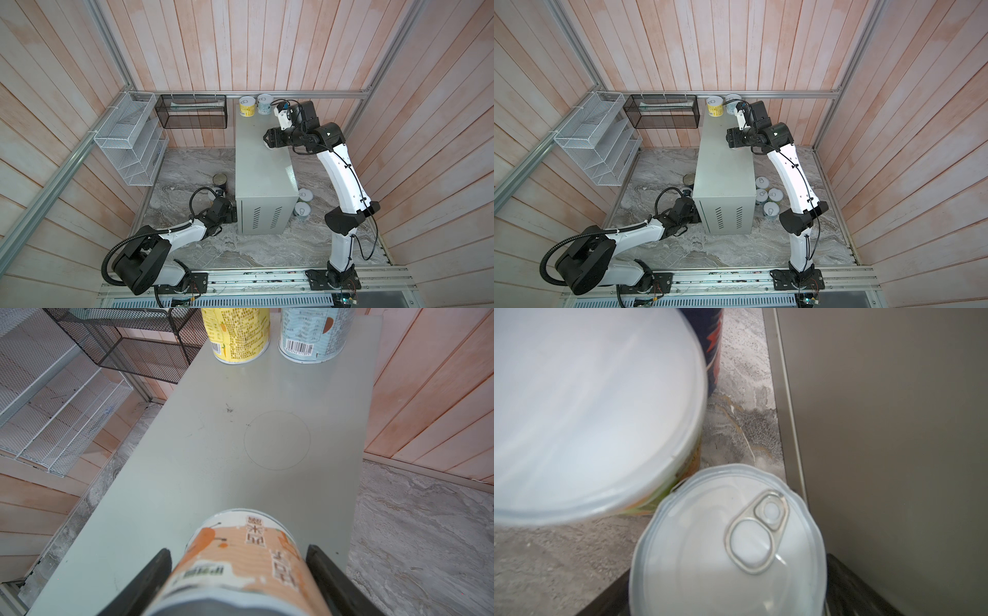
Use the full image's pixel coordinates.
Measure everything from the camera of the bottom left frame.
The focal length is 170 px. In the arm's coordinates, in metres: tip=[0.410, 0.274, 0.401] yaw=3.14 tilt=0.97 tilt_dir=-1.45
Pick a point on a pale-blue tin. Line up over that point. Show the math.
Pale-blue tin: pixel (316, 331)
Where the gripper would land: (242, 557)
Gap right in the image ≈ 0.082 m
Gap up in the image ≈ 0.176 m
Image right, in the arm's axes = (cos(yaw), sin(yaw)) = (cos(3.14), sin(3.14)) = (-1.000, 0.002)
Image up, in the arm's axes = (-sin(yaw), cos(yaw)) = (-0.002, -1.000)
Move = gap right × image right + gap up × image up = 0.082 × (-1.000, 0.002) + 0.176 × (-0.002, -1.000) = (-0.082, -0.176) m
Target = tip + move = (0.410, 0.274) + (-0.082, -0.176) = (0.328, 0.098) m
Length of the move = √((-0.082)² + (-0.176)²) = 0.194 m
Lined up before moving (within 0.02 m)? 0.194 ≥ 0.02, so no
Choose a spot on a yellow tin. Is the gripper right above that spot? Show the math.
Yellow tin: pixel (238, 331)
Where the gripper would land: (242, 557)
Gap right in the image ≈ 0.008 m (as if seen from straight overhead; perspective puts the point's pixel left of the landing spot)
Gap up in the image ≈ 0.195 m
Image right, in the arm's axes = (cos(yaw), sin(yaw)) = (cos(3.14), sin(3.14)) = (-1.000, 0.002)
Image up, in the arm's axes = (-sin(yaw), cos(yaw)) = (-0.002, -1.000)
Move = gap right × image right + gap up × image up = 0.008 × (-1.000, 0.002) + 0.195 × (-0.002, -1.000) = (-0.008, -0.195) m
Target = tip + move = (0.410, 0.274) + (-0.008, -0.195) = (0.402, 0.079) m
Length of the move = √((-0.008)² + (-0.195)²) = 0.195 m
Lined up (within 0.02 m)? 0.195 ≥ 0.02, so no
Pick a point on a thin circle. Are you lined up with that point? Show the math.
Thin circle: pixel (276, 440)
Where the gripper would land: (242, 557)
Gap right in the image ≈ 0.035 m
Gap up in the image ≈ 0.091 m
Image right, in the arm's axes = (cos(yaw), sin(yaw)) = (cos(3.14), sin(3.14)) = (-1.000, 0.002)
Image up, in the arm's axes = (-sin(yaw), cos(yaw)) = (-0.002, -1.000)
Move = gap right × image right + gap up × image up = 0.035 × (-1.000, 0.002) + 0.091 × (-0.002, -1.000) = (-0.035, -0.091) m
Target = tip + move = (0.410, 0.274) + (-0.035, -0.091) = (0.375, 0.183) m
Length of the move = √((-0.035)² + (-0.091)²) = 0.097 m
Lined up (within 0.02 m)? 0.097 ≥ 0.02, so no
